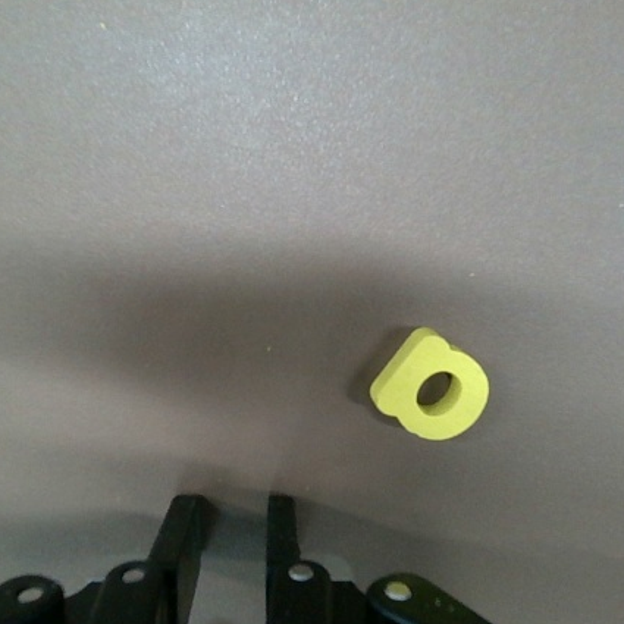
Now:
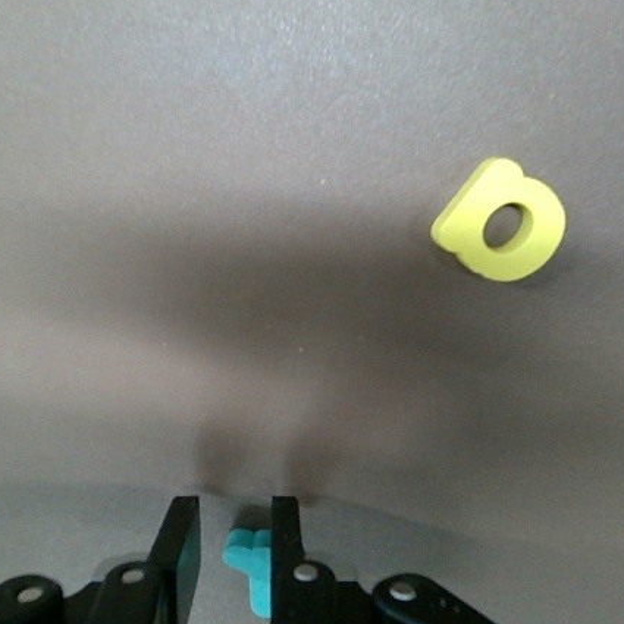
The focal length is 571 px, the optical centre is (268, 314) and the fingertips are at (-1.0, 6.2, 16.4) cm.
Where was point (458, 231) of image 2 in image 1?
[395, 397]
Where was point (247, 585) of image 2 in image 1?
out of view
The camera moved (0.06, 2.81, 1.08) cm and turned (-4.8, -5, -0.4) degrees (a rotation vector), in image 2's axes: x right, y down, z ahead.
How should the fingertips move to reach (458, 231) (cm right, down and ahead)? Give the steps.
In image 1: (395, 397)
Lens distortion: small
Without the rotation = (395, 397) rotated by (4.8, 5, 0.4) degrees = (447, 351)
Disparity in y = 351 - 231 = 120 px
Pixels from centre = 351 - 314 = 37 px
Depth = (focal length × move down - pixels from centre × move ahead) / disparity = (571 × 2.81 - 37 × 1.08) / 120 = (1604.51 - 39.96) / 120 = 1564.55 / 120 = 13.0 cm
Right of the camera = (x - centre x) × depth / focal length = (458 - 268) × 13.0 / 571 = 4.3 cm
Down from the camera = (y - centre y) × depth / focal length = (231 - 314) × 13.0 / 571 = -1.9 cm
From the fingertips = (right, down, depth) - fingertips = (4.3, -1.9, 13.0) - (-1.0, 6.2, 16.4) = (5.3, -8.1, -3.4) cm
Between the fingers? no
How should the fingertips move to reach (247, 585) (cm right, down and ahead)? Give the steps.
In image 1: out of view, so can't triangulate
Depth by eye ≈ 17.3 cm
Right of the camera = (x - centre x) × depth / focal length = (247 - 268) × 17.3 / 571 = -0.6 cm
Down from the camera = (y - centre y) × depth / focal length = (585 - 314) × 17.3 / 571 = 8.2 cm
From the fingertips = (right, down, depth) - fingertips = (-0.6, 8.2, 17.3) - (-1.0, 6.2, 16.4) = (0.4, 2.0, 0.9) cm
Between the fingers? no
